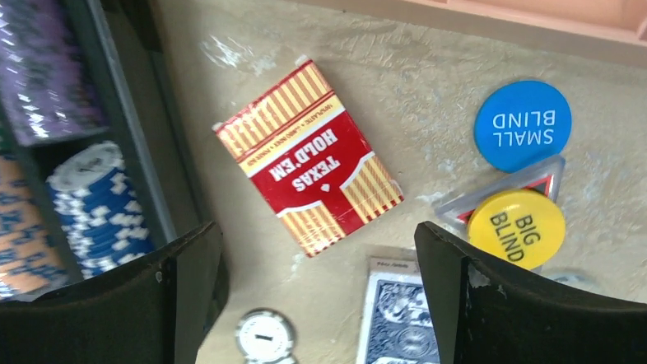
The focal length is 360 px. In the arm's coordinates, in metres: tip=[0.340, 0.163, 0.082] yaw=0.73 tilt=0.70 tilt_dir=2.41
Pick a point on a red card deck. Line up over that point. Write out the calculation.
Red card deck: at (309, 157)
Where the gripper would land: (326, 202)
Gap right in the picture ≈ -0.010 m
Gap up in the picture ≈ 0.025 m
Picture right, in the arm's axes = (cos(yaw), sin(yaw)) = (cos(0.73), sin(0.73)) = (0.745, 0.667)
Picture up, in the arm's axes = (-sin(yaw), cos(yaw)) = (-0.667, 0.745)
Move = gap right * picture right + gap up * picture up = -0.010 * (0.745, 0.667) + 0.025 * (-0.667, 0.745) = (-0.024, 0.012) m
Goal = tip + move = (0.340, 0.163) + (-0.024, 0.012) = (0.316, 0.175) m
Distance to move = sqrt((-0.024)^2 + 0.012^2) = 0.027 m
Lined up to begin with (within 0.02 m)? 0.027 >= 0.02, so no
